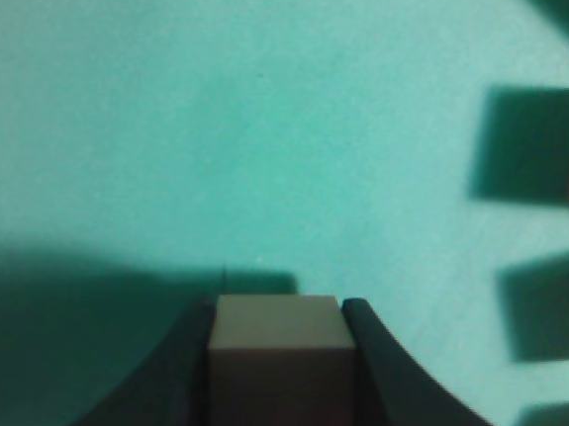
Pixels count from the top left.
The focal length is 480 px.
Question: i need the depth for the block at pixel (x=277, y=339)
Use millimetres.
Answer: 100 mm

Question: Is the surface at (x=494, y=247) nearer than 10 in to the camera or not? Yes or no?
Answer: Yes

